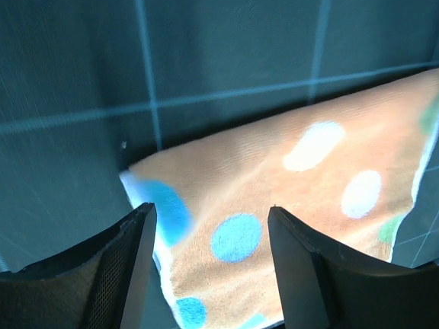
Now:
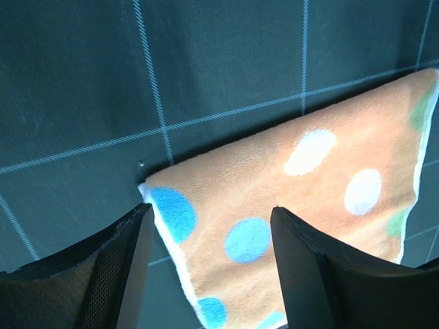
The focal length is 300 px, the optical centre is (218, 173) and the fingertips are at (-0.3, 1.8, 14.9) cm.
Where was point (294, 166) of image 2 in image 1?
[294, 161]
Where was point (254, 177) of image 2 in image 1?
[251, 170]
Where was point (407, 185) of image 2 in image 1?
[405, 190]
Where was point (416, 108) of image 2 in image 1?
[428, 109]
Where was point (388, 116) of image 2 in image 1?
[399, 115]
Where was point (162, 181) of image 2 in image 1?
[150, 170]
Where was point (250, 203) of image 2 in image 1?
[243, 198]
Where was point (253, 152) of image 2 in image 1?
[253, 142]
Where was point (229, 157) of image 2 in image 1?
[227, 145]
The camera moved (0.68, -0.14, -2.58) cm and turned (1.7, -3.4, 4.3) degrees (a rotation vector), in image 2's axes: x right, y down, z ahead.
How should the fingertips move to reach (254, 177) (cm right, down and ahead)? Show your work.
Match in image 1: (251, 170)
Lens distortion: small
With the camera's turn undone = (251, 170) rotated by (-1.7, 3.4, -4.3) degrees = (269, 176)
Disparity in x = 269 - 254 = 15 px
Pixels from centre = 269 - 218 = 51 px
Depth = (focal length * move right - pixels from centre * move ahead) / disparity = (300 * 0.68 - 51 * (-2.58)) / 15 = (204 - (-131.58)) / 15 = 335.58 / 15 = 22.4 cm
Right of the camera = (x - centre x) * depth / focal length = (254 - 218) * 22.4 / 300 = 2.7 cm
Down from the camera = (y - centre y) * depth / focal length = (177 - 173) * 22.4 / 300 = 0.3 cm
From the fingertips = (right, down, depth) - fingertips = (2.7, 0.3, 22.4) - (-0.3, 1.8, 14.9) = (3.0, -1.5, 7.5) cm
If I closed now, would that point be between the fingertips? no
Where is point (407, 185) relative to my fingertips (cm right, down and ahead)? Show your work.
Match in image 1: (405, 190)
Lens distortion: small
With the camera's turn undone = (405, 190) rotated by (-1.7, 3.4, -4.3) degrees = (432, 184)
Disparity in x = 432 - 407 = 25 px
Pixels from centre = 432 - 218 = 214 px
Depth = (focal length * move right - pixels from centre * move ahead) / disparity = (300 * 0.68 - 214 * (-2.58)) / 25 = (204 - (-552.12)) / 25 = 756.12 / 25 = 30.2 cm
Right of the camera ~ 19.2 cm
Down from the camera ~ 1.3 cm
From the fingertips = (right, down, depth) - fingertips = (19.2, 1.3, 30.2) - (-0.3, 1.8, 14.9) = (19.5, -0.5, 15.3) cm
If I closed now, would that point be between the fingertips? no
